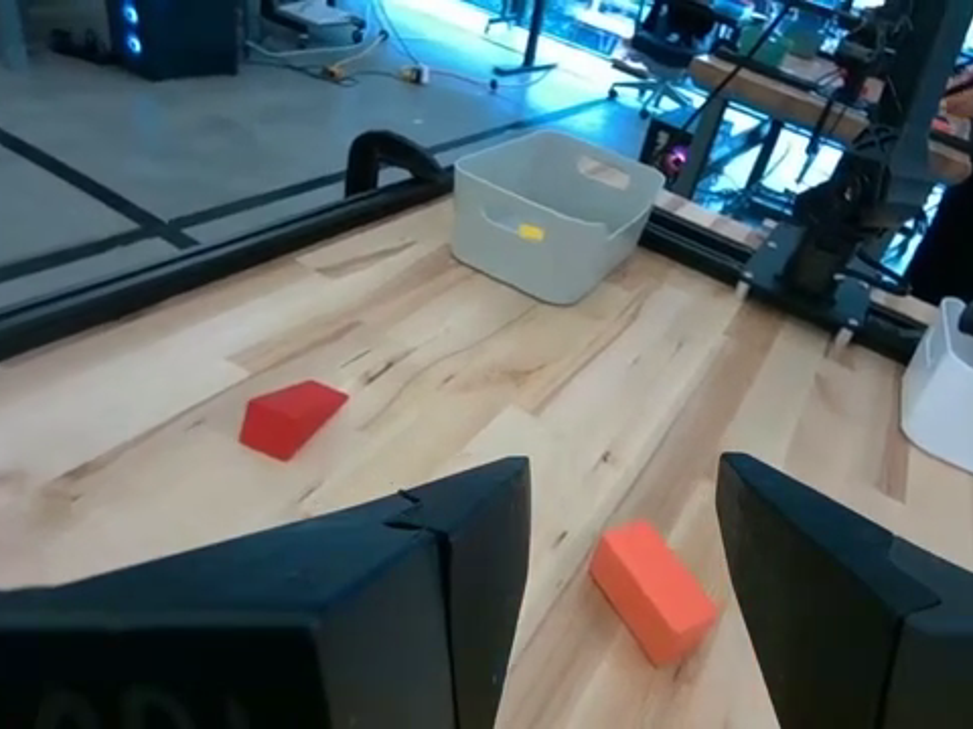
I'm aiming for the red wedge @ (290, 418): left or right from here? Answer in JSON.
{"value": "left"}
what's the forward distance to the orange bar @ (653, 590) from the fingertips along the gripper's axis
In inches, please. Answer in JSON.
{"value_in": 6.3}
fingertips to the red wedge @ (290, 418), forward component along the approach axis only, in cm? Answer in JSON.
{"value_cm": 22.3}
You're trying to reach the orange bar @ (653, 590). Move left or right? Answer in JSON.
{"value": "right"}
